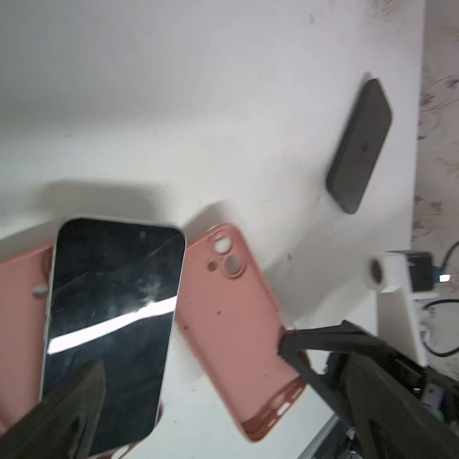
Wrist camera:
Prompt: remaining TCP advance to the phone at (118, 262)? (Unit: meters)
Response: 0.058 m

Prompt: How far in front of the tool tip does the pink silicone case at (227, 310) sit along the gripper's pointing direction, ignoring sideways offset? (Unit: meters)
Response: 0.096 m

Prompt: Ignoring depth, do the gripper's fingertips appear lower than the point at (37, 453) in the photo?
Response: no

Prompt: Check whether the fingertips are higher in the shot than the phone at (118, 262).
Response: no

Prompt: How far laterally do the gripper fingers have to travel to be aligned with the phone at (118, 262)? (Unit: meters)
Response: left by 0.062 m

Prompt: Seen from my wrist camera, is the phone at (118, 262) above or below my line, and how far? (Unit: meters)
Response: up by 0.006 m

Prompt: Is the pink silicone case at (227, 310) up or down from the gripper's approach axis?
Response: down

